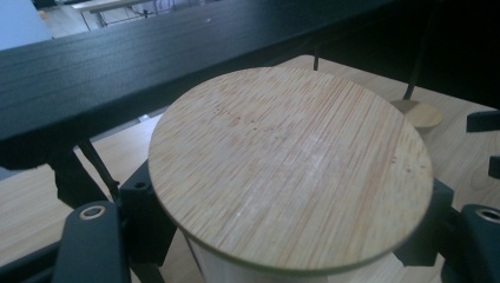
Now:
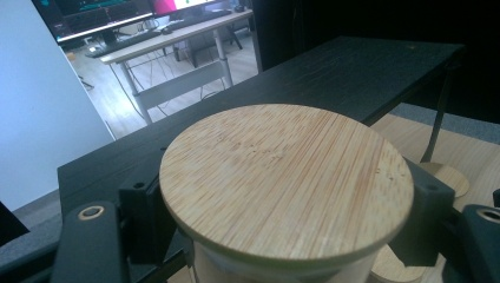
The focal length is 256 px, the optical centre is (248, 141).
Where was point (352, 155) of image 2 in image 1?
moved
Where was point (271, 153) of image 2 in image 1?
moved
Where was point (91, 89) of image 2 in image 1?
hidden
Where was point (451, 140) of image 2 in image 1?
[427, 96]
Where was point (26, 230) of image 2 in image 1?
out of view
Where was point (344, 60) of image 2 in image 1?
out of view
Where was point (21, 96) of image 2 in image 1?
out of view
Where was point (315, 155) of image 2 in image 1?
moved
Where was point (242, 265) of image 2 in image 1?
on the gripper
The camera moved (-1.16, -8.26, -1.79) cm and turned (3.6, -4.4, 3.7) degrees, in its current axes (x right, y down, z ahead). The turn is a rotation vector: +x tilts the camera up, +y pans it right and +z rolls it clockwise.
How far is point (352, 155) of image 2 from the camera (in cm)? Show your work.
Same point in image 1: it moved, so can't triangulate
Estimated depth ≈ 7.4 cm
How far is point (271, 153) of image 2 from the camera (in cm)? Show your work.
Same point in image 1: it moved, so can't triangulate
Estimated depth ≈ 7.5 cm
